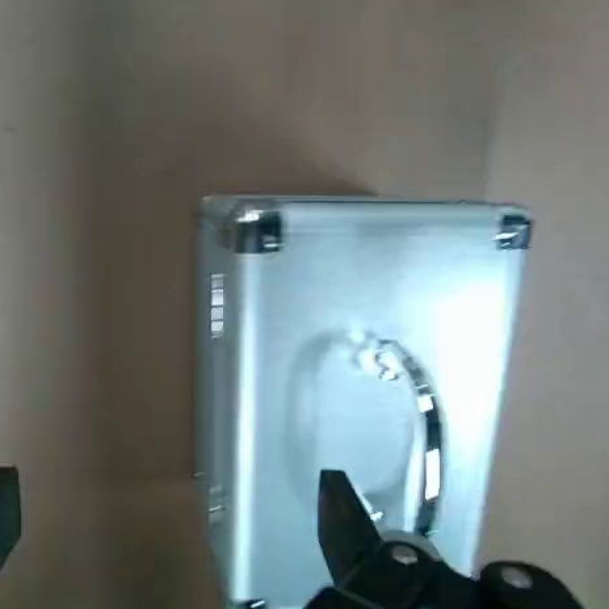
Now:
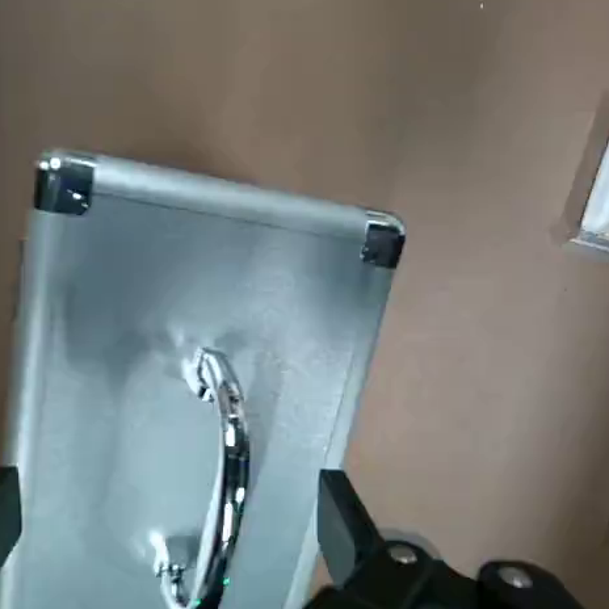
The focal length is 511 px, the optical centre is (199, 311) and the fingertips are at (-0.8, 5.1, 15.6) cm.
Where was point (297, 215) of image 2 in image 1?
[441, 221]
